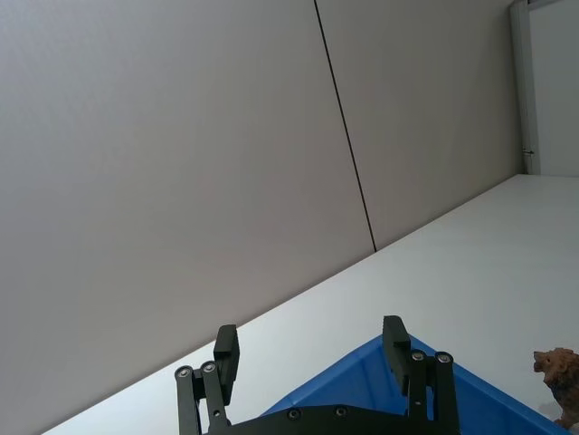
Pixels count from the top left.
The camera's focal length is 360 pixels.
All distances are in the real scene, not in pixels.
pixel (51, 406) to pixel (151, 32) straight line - 0.49 meters.
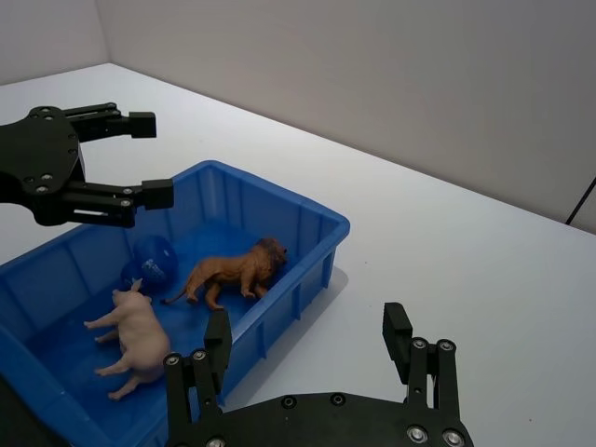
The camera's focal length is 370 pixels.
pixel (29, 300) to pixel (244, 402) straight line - 0.18 meters.
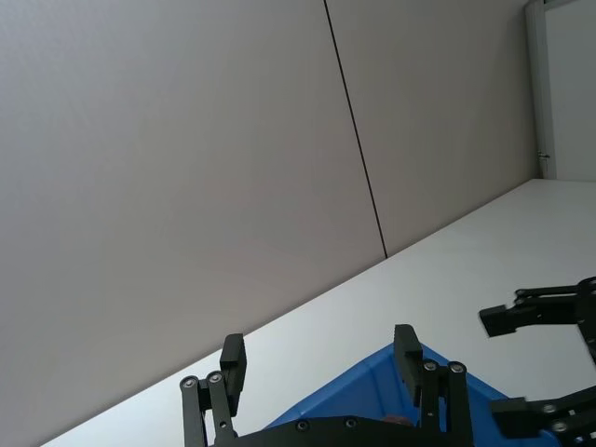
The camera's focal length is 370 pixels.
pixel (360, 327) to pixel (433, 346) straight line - 0.10 meters.
